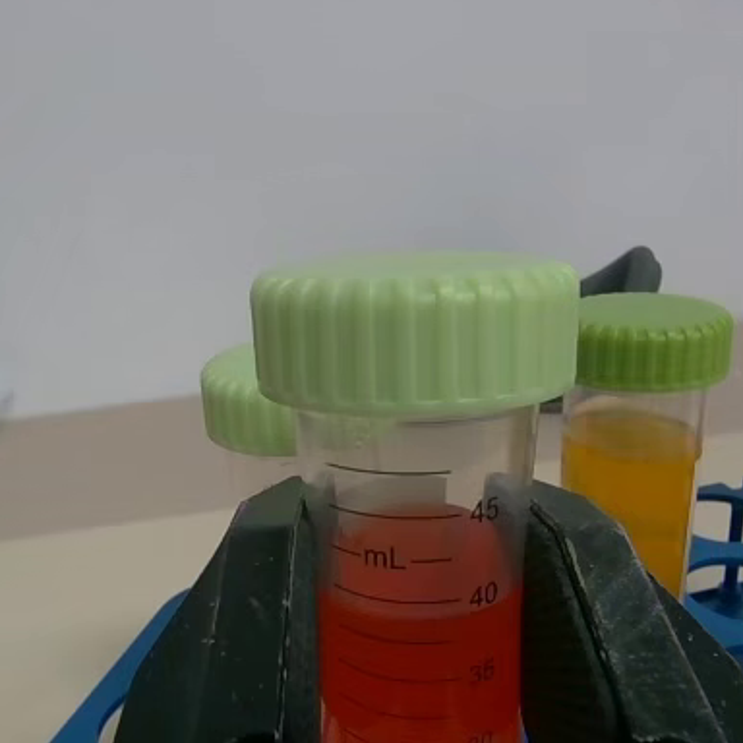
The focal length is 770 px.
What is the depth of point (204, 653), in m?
0.067
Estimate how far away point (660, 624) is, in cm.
6.6
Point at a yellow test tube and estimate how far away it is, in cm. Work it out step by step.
Pixel: (654, 351)
Endpoints: (564, 426), (701, 449)
Span in the image = √((701 - 564)² + (449 - 426)²) = 139 px
Real span ≈ 2.8 cm
Distance = focal length · real span / span in the image = 770 · 2.8 / 139 = 15.5 cm
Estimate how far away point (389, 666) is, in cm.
8.3
